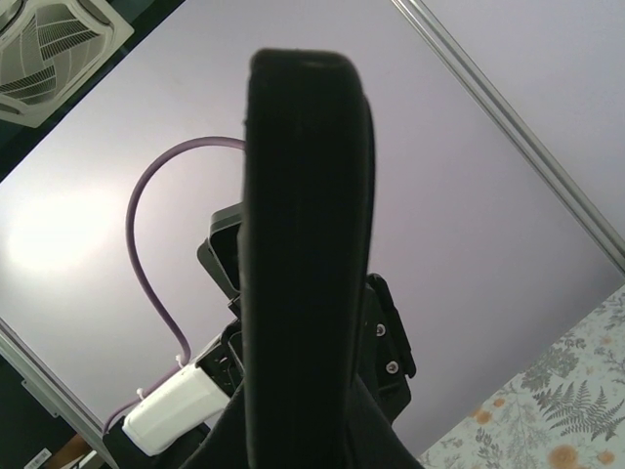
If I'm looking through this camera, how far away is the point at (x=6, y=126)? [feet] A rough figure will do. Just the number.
9
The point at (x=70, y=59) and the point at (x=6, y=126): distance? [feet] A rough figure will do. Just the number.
3
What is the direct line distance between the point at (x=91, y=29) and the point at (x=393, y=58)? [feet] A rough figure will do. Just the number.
7
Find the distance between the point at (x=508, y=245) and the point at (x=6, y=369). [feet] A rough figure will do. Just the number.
4
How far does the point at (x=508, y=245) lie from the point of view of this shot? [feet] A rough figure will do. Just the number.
3
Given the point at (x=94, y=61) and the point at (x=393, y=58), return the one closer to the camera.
point at (x=393, y=58)
